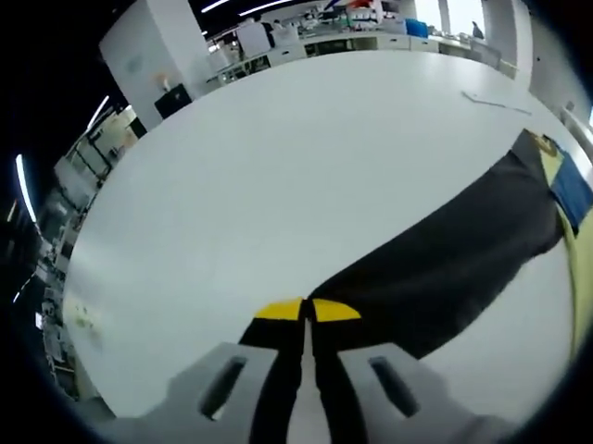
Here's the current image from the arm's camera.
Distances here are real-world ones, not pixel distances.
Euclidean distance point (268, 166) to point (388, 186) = 14.2 cm.
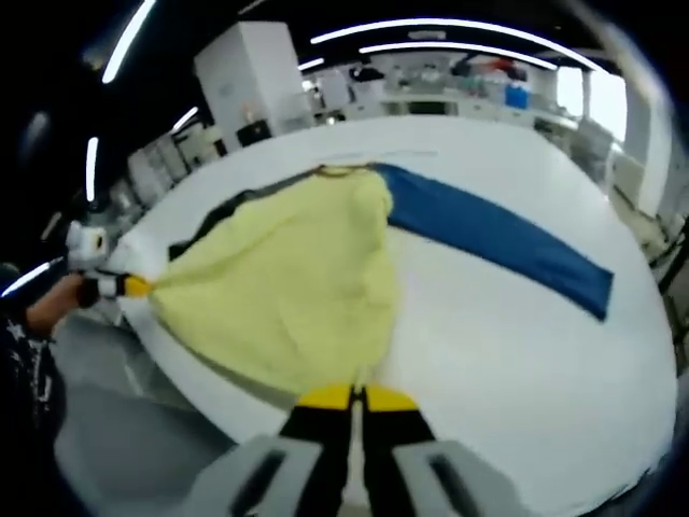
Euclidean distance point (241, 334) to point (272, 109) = 300.8 cm.
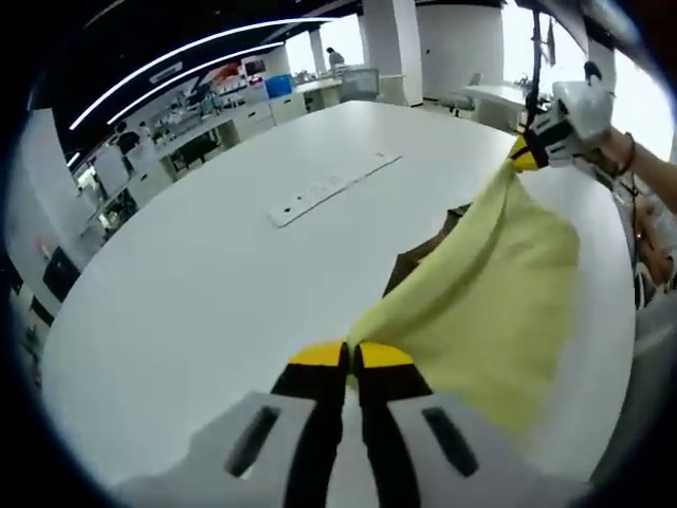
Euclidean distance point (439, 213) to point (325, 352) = 26.3 cm.
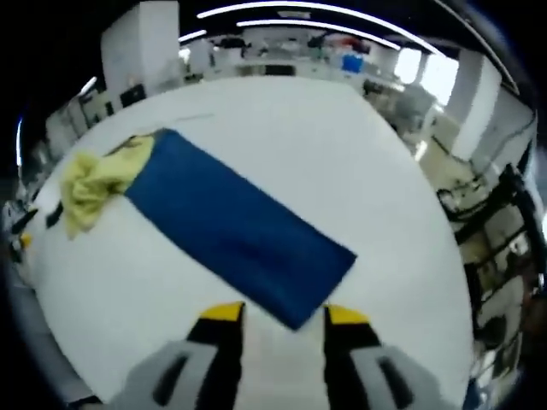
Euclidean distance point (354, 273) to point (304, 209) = 8.5 cm.
